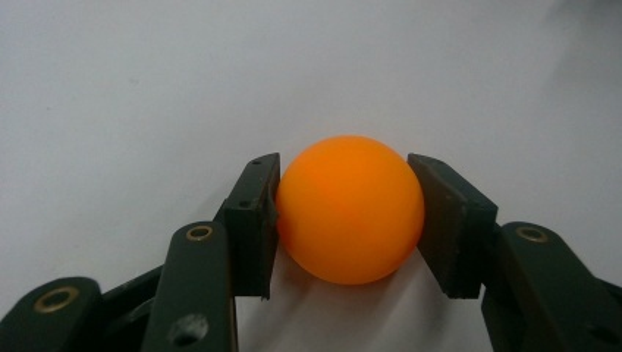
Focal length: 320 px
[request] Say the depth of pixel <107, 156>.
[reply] Its depth is about 12.2 centimeters.
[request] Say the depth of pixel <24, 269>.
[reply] Its depth is about 10.1 centimeters.
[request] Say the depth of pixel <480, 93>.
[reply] Its depth is about 14.0 centimeters.
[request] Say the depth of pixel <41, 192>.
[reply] Its depth is about 11.4 centimeters.
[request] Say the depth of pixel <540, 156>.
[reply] Its depth is about 12.4 centimeters.
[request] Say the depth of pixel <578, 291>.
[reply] Its depth is about 5.5 centimeters.
